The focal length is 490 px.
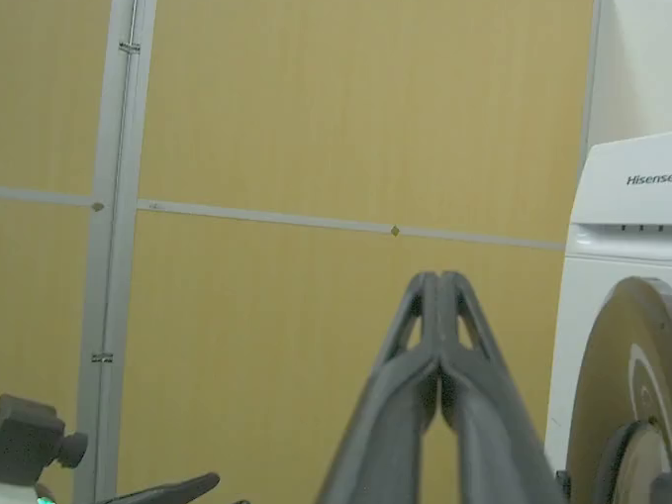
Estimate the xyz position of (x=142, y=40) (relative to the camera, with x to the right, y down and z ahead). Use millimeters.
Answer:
(-325, -360, 896)

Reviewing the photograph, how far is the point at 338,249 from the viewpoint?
1012 millimetres

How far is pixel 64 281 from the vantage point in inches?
35.97

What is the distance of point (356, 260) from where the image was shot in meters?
1.022

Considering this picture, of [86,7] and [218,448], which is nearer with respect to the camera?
[86,7]

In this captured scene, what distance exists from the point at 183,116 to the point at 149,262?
267mm

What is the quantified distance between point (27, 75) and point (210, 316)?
1.610ft

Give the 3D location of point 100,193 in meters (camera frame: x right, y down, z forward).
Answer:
(-0.395, -0.099, 0.911)

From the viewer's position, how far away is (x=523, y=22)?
1043 mm

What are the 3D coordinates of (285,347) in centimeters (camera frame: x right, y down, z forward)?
(-9.9, 19.2, 101.1)

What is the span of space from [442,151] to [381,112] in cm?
15.7

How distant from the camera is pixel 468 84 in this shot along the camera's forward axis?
1.032 m

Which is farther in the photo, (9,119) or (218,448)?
(218,448)

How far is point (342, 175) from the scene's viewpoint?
99.7cm

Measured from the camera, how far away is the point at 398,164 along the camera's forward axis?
3.345ft

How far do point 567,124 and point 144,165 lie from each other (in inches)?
36.00

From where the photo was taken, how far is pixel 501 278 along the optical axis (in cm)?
111.0

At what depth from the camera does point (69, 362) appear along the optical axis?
0.926m

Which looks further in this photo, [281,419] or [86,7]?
[281,419]

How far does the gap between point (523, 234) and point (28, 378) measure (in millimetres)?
1013

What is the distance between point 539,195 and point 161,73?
82.4 cm
